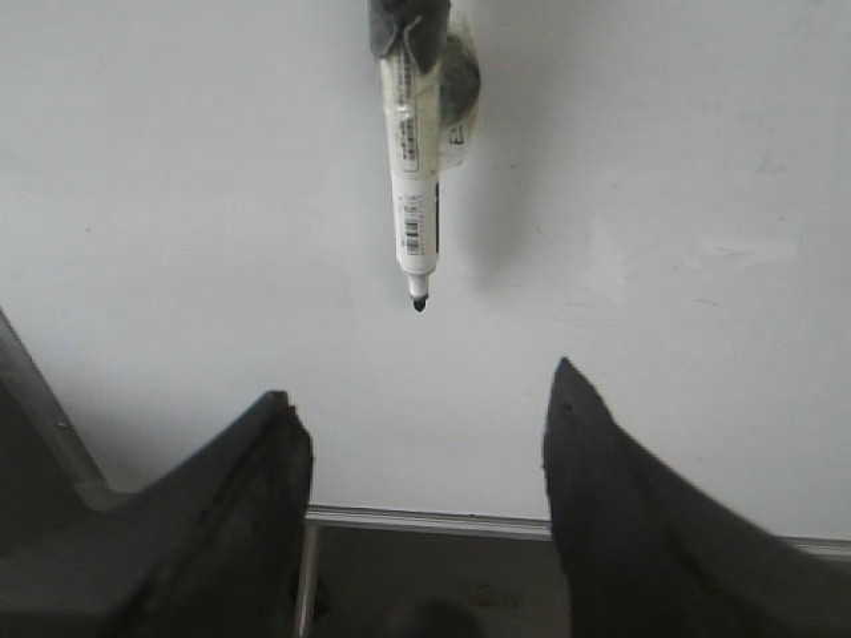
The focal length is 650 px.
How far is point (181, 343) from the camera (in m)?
0.281
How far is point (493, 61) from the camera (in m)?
0.186
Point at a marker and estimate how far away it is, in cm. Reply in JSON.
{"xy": [412, 92], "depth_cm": 15.6}
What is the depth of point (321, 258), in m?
0.242
